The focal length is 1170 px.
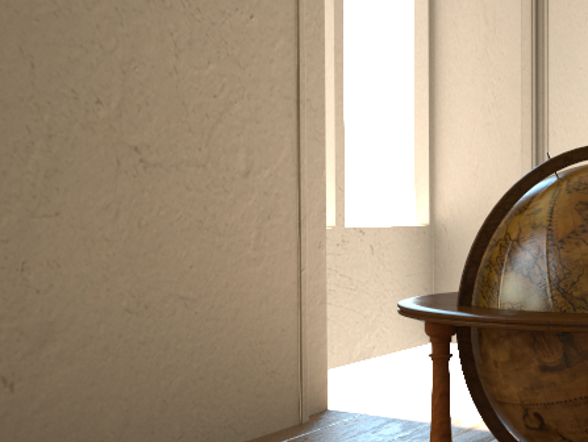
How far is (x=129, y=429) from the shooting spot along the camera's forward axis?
553 centimetres

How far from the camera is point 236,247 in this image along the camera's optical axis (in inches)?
250

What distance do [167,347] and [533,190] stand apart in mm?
2922

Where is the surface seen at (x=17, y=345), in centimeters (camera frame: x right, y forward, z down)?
(-114, 490, 52)

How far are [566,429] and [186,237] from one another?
3186 millimetres

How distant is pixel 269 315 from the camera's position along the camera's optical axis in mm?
6633

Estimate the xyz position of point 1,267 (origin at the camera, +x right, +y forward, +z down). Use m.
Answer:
(-1.18, 4.83, 0.19)

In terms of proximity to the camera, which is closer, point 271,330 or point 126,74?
point 126,74

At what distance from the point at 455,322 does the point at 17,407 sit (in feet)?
8.28

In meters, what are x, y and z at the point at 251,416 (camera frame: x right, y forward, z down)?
(-0.23, 6.47, 1.08)

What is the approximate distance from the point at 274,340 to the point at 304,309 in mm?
363

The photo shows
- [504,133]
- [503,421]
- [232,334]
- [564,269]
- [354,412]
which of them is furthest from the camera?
[504,133]

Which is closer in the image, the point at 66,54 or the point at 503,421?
the point at 503,421

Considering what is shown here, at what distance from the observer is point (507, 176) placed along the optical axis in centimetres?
1082

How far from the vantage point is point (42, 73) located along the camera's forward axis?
5052mm

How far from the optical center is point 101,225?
5.38 meters

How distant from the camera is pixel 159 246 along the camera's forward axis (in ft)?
18.9

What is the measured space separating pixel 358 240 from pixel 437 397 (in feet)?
21.8

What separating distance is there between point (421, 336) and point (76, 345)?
6154 mm

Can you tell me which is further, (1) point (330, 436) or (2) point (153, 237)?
(1) point (330, 436)

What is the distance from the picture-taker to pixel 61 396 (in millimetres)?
5128

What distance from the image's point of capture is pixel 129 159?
5.55 m

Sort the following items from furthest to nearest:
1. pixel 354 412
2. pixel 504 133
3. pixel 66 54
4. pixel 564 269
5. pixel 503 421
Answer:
1. pixel 504 133
2. pixel 354 412
3. pixel 66 54
4. pixel 503 421
5. pixel 564 269
